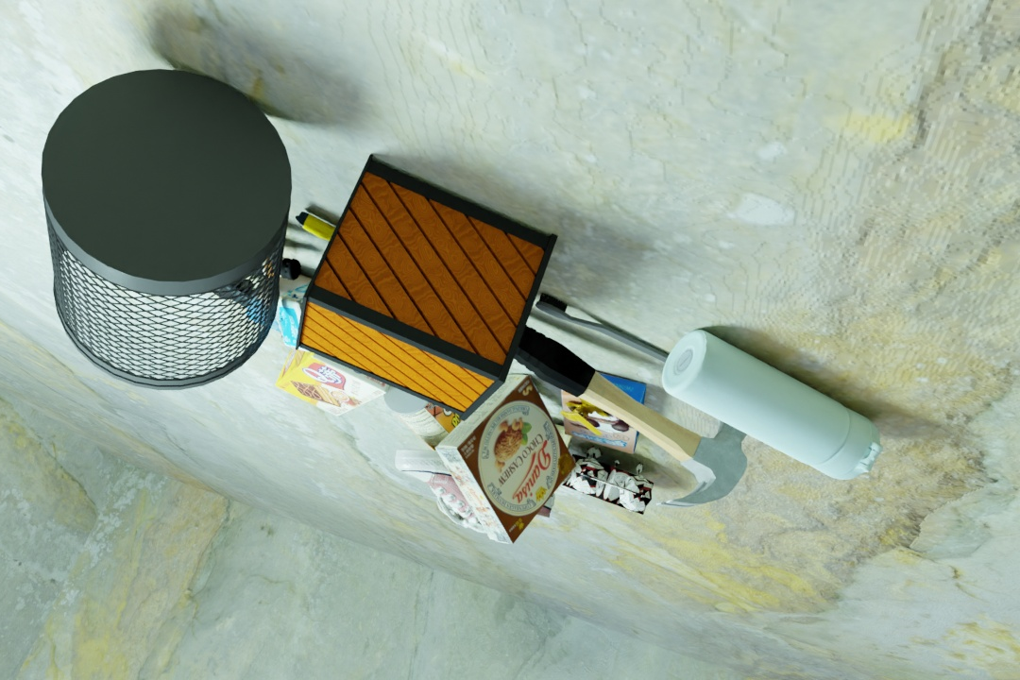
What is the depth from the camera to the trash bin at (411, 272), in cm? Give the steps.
Edges: (326, 247), (523, 334)
True size across the line of sight ≈ 19.1 cm
Apparent size = sqrt((523 - 326)^2 + (334 - 247)^2) = 215 px
Focal length ≈ 870 px
Depth = focal length * true size / apparent size = 870 * 19.1 / 215 = 77.3 cm
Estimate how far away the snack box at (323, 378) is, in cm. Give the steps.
Edges: (289, 353), (383, 395)
True size across the line of sight ≈ 14.2 cm
Apparent size = sqrt((383 - 289)^2 + (395 - 353)^2) = 103 px
Depth = focal length * true size / apparent size = 870 * 14.2 / 103 = 119.9 cm
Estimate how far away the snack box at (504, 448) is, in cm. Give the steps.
Edges: (527, 375), (506, 543)
True size across the line of sight ≈ 20.2 cm
Apparent size = sqrt((527 - 506)^2 + (543 - 375)^2) = 169 px
Depth = focal length * true size / apparent size = 870 * 20.2 / 169 = 104.0 cm
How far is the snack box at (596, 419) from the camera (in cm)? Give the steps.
Edges: (563, 418), (637, 433)
True size across the line of sight ≈ 8.8 cm
Apparent size = sqrt((637 - 563)^2 + (433 - 418)^2) = 76 px
Depth = focal length * true size / apparent size = 870 * 8.8 / 76 = 100.7 cm
